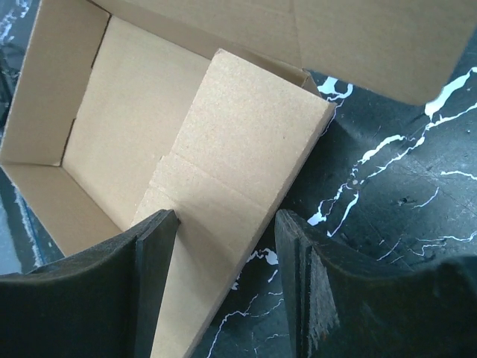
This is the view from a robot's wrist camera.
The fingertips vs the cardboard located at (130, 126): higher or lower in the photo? lower
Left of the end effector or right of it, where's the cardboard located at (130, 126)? left
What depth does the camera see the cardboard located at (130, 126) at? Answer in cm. 28.2 cm
